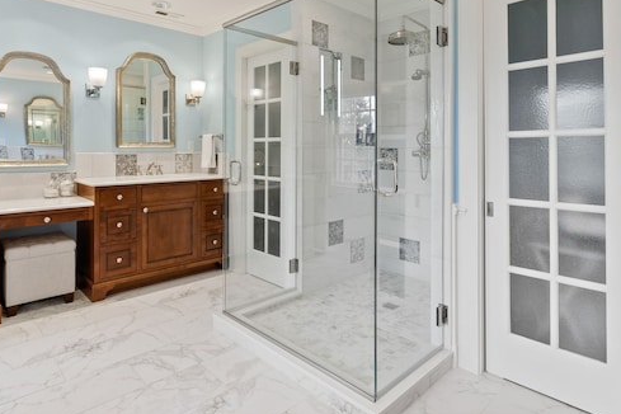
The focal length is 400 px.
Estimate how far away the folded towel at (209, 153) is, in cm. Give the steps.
Endpoints: (209, 133), (208, 169)
Actual size ≈ 37.1 cm
Size in the image = √((209 - 208)² + (169 - 133)²) = 36 px
Distance from the camera = focal length × actual size / size in the image = 400 × 37.1 / 36 = 412.2 cm
